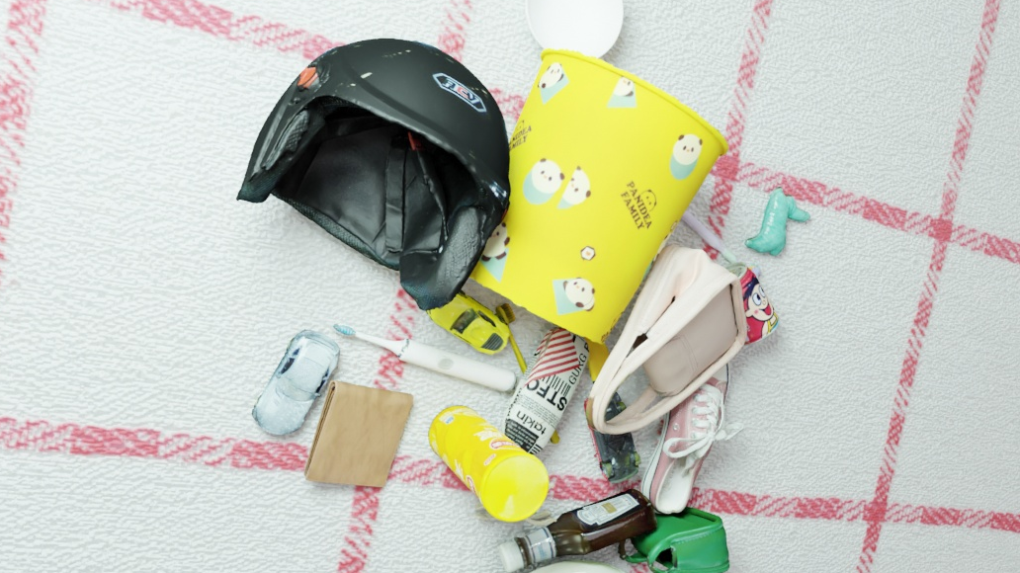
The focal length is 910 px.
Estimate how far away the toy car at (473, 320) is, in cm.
104.7
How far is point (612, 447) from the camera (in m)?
1.12
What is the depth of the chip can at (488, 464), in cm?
98.9
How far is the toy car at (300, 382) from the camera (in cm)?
98.1
